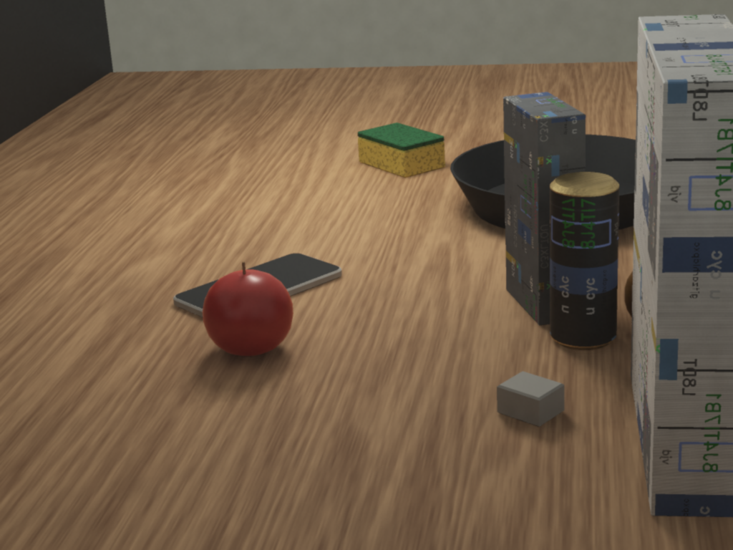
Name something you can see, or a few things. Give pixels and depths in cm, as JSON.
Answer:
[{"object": "box", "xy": [529, 177], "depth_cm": 105.4}]

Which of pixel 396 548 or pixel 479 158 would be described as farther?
pixel 479 158

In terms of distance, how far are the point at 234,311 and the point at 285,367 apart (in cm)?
6.1

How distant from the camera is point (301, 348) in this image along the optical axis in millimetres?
1063

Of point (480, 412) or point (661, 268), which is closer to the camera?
point (661, 268)

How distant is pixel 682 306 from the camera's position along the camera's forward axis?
747 mm

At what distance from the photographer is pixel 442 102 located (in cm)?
182.7

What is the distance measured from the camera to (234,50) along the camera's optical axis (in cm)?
368.9

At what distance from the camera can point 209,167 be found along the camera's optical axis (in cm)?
157.7

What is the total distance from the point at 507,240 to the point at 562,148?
5.13 inches

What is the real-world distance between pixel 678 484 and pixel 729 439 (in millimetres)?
43

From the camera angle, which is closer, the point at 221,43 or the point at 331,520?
the point at 331,520

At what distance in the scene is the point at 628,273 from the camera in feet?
3.871

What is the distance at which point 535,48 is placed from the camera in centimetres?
356.5

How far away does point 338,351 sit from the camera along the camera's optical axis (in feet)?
3.453

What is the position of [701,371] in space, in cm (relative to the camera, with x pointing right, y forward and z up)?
(19.6, 76.0, -5.6)

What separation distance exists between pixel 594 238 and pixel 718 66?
0.278m

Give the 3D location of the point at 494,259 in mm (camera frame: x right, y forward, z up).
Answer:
(121, 1231, 15)
